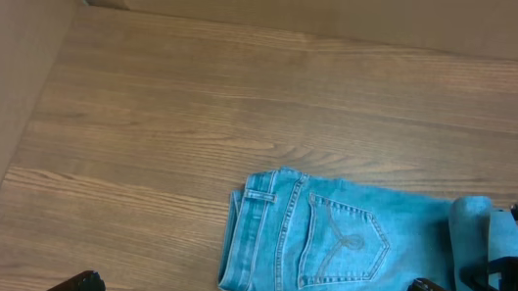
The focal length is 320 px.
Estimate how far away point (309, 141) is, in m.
0.58
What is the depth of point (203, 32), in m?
0.66
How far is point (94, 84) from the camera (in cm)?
62.2
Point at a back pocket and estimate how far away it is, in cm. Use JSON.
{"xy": [344, 255], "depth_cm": 49.9}
